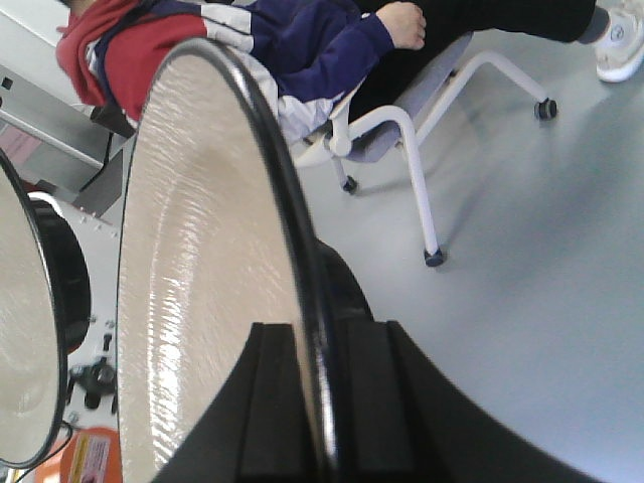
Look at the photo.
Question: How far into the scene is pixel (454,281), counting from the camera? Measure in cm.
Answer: About 130.2 centimetres from the camera.

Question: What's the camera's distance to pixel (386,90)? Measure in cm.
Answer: The camera is 124.9 centimetres from pixel (386,90).

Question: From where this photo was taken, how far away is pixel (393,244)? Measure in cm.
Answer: I'd estimate 150.6 centimetres.

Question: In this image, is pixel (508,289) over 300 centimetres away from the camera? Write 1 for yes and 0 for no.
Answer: 0

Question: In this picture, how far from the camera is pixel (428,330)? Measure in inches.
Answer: Looks like 50.8 inches.

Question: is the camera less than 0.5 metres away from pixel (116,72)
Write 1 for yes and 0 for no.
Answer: 0

